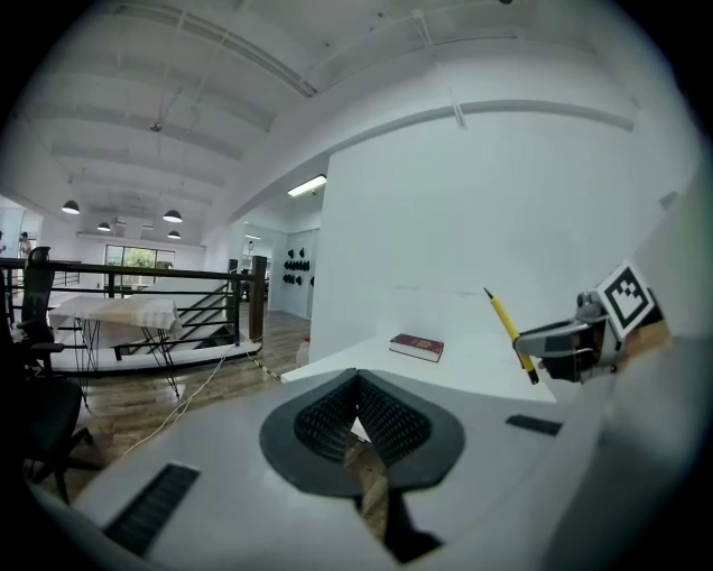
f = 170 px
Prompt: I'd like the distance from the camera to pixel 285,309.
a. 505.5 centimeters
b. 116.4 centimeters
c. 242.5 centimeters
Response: a. 505.5 centimeters

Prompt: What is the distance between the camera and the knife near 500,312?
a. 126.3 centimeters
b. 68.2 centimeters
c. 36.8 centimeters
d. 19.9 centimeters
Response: d. 19.9 centimeters

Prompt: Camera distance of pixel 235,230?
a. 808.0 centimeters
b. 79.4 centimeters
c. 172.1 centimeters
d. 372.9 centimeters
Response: d. 372.9 centimeters

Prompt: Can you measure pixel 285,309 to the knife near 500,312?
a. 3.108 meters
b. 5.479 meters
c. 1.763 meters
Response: b. 5.479 meters

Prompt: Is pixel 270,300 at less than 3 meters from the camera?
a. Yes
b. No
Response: b. No

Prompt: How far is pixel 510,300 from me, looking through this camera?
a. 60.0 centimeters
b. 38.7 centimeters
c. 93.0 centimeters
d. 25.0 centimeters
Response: a. 60.0 centimeters

